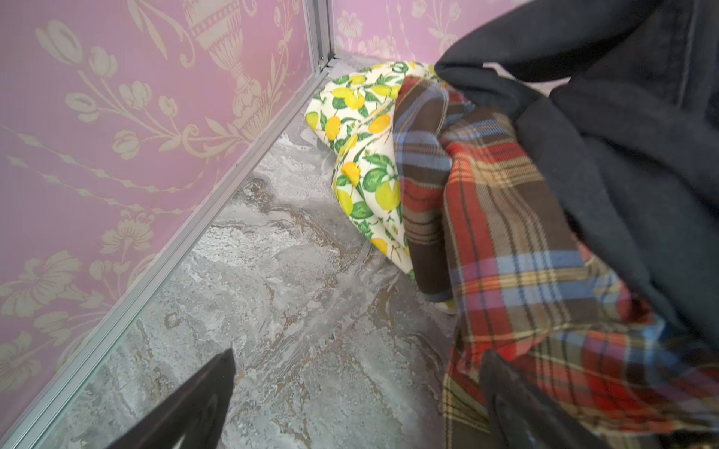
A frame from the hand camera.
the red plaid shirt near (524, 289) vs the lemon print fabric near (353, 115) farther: the lemon print fabric
